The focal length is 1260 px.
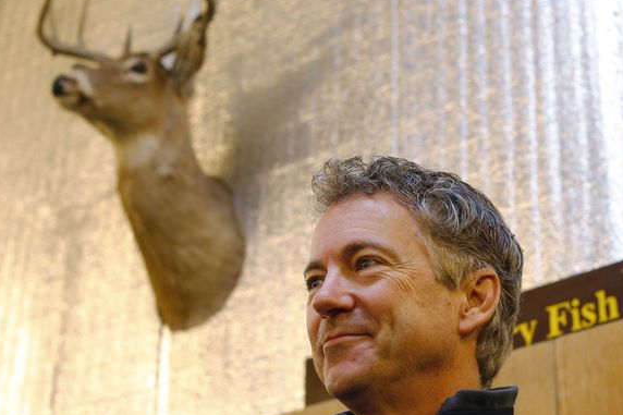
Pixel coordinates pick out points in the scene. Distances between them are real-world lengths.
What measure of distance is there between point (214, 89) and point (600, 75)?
5.93 feet

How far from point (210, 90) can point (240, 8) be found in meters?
0.36

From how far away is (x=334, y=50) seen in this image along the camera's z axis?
15.2 feet

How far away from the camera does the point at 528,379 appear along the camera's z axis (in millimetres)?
2848

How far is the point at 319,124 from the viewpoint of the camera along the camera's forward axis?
14.9ft

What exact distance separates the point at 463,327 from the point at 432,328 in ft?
0.17

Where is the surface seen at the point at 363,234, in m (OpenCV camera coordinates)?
(0.06, 0.03, 1.50)

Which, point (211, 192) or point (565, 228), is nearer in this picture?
point (565, 228)

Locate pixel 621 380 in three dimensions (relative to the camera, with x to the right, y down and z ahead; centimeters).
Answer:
(66, 37, 267)

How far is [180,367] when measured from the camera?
4.61 m

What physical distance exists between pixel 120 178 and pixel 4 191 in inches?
51.5

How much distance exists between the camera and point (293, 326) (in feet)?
14.1

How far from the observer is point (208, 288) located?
15.0 feet

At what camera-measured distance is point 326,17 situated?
15.5 feet

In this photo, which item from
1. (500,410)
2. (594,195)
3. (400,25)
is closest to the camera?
(500,410)

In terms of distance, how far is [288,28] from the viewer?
16.0 feet

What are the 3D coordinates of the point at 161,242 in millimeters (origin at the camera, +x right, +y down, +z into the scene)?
(-532, 124, 4509)

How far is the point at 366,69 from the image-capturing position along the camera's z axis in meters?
4.48

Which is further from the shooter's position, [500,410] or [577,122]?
[577,122]

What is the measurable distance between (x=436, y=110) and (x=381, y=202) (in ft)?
8.83

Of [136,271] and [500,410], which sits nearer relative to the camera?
[500,410]

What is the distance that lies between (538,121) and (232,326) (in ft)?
4.47

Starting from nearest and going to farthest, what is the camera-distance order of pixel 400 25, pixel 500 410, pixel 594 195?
pixel 500 410 < pixel 594 195 < pixel 400 25
